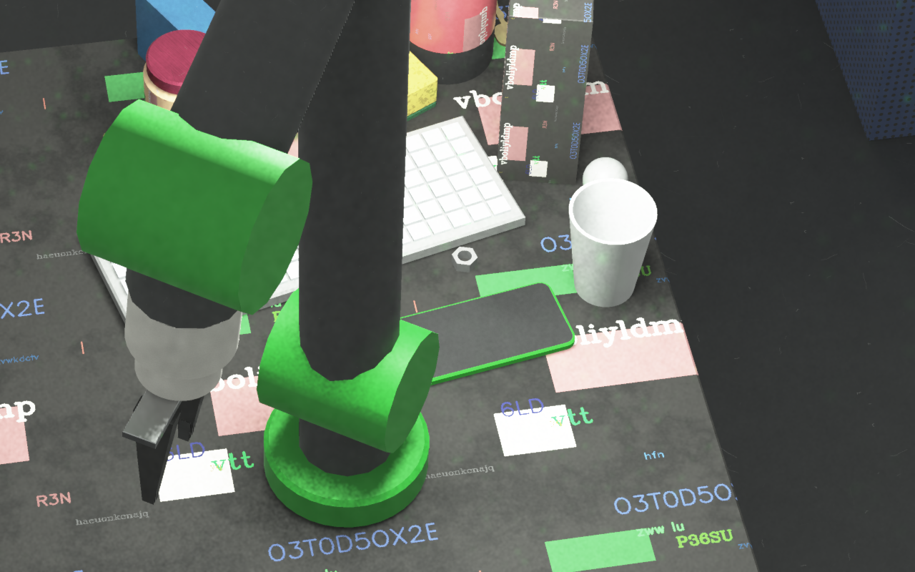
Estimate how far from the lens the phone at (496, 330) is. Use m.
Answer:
2.68
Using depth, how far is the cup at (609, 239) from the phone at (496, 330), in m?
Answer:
0.13
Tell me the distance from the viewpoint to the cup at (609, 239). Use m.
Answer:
2.72
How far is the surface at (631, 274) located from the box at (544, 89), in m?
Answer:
0.18
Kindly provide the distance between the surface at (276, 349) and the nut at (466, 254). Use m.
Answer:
0.32
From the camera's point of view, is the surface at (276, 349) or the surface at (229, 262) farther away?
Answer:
surface at (276, 349)
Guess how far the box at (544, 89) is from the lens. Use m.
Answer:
2.71
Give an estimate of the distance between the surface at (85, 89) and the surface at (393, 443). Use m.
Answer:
0.55
